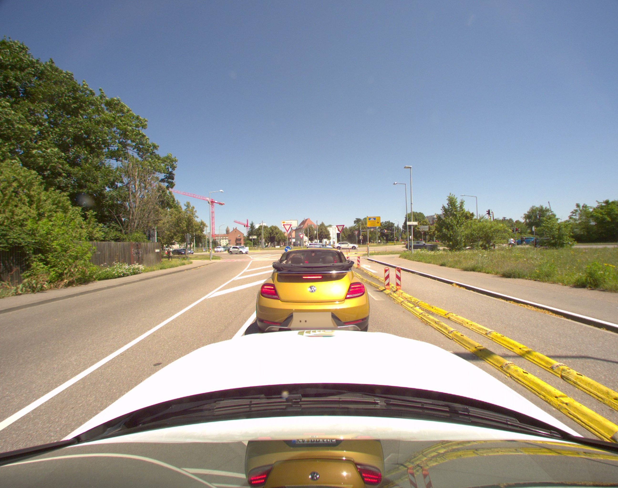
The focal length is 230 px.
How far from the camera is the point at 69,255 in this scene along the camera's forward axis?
10.2m

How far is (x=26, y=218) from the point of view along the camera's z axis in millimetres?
10381

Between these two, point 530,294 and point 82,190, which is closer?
point 530,294

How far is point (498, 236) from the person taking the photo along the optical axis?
22394 mm

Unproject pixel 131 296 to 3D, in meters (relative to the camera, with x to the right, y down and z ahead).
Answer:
(-6.25, 1.82, 7.92)

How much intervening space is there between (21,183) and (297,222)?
19172mm

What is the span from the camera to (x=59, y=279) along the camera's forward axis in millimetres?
9922

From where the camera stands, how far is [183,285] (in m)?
9.72

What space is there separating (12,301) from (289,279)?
1008cm

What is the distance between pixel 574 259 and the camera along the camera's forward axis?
11.7m

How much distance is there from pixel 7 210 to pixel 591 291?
20.9m

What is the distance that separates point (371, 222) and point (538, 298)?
2033 cm

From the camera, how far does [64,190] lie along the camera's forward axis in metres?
15.0

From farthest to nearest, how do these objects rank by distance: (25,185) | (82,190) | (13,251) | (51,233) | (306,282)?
(82,190), (25,185), (51,233), (13,251), (306,282)

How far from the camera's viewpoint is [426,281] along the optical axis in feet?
29.7

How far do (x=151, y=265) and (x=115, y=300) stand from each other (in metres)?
11.3

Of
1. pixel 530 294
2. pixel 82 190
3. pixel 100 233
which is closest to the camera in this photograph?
pixel 530 294

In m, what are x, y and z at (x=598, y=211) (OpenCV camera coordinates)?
(54.13, -5.73, 43.90)

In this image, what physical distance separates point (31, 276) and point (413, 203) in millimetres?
23682

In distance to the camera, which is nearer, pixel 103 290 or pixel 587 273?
pixel 587 273

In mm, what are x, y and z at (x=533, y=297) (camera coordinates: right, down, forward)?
(5431, 1341, 5713)

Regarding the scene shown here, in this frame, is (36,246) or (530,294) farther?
(36,246)

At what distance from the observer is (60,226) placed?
1132cm
